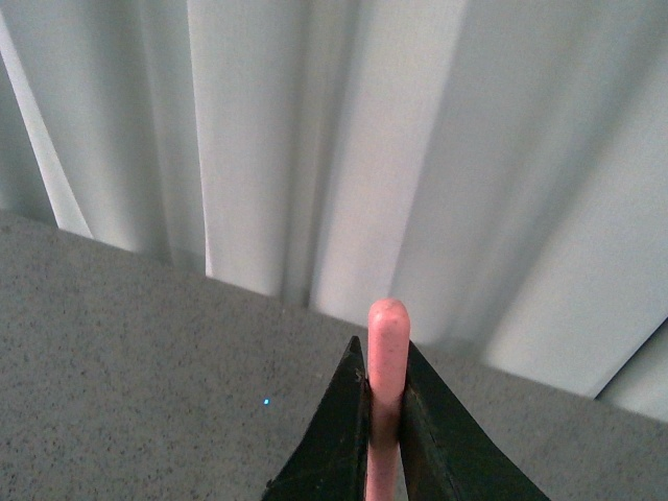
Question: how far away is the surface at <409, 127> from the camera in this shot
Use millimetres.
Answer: About 291 millimetres.

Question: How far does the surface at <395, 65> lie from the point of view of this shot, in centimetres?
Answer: About 27.3 centimetres.

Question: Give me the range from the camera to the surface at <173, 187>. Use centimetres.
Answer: About 47.7 centimetres.

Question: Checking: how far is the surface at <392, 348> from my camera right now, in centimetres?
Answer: About 7.9 centimetres.

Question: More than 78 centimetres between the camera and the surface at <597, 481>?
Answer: Nope.

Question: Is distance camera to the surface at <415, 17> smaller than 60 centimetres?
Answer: Yep.

